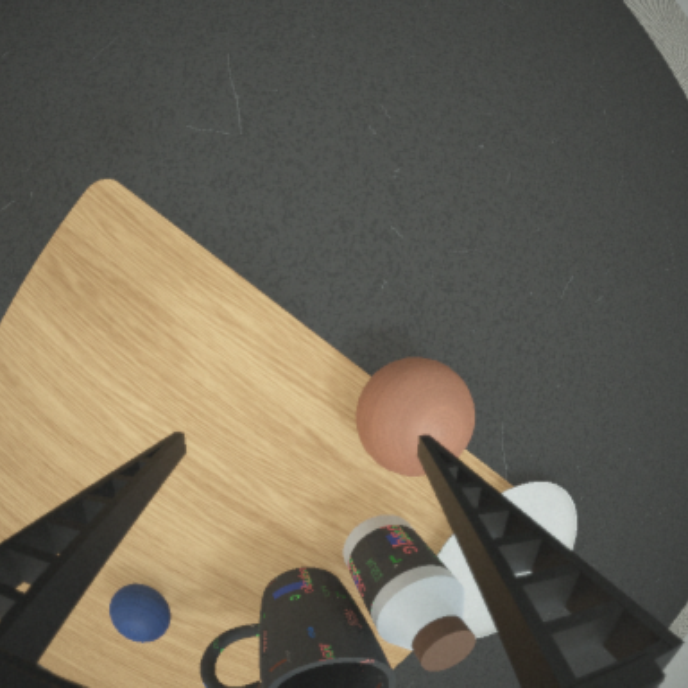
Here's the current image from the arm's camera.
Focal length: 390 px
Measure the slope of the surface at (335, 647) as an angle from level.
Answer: roughly 90 degrees
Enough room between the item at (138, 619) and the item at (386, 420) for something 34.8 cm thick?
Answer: no
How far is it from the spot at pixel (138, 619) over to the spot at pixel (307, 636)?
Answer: roughly 10.8 cm
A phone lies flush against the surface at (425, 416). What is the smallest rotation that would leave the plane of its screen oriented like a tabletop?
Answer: roughly 21 degrees
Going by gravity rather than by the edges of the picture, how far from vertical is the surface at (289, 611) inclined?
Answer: roughly 4 degrees
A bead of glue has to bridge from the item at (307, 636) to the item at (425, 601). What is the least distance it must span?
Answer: roughly 0.5 cm
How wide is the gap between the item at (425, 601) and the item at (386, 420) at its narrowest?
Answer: roughly 4.5 cm
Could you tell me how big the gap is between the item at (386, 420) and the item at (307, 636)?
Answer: roughly 8.9 cm
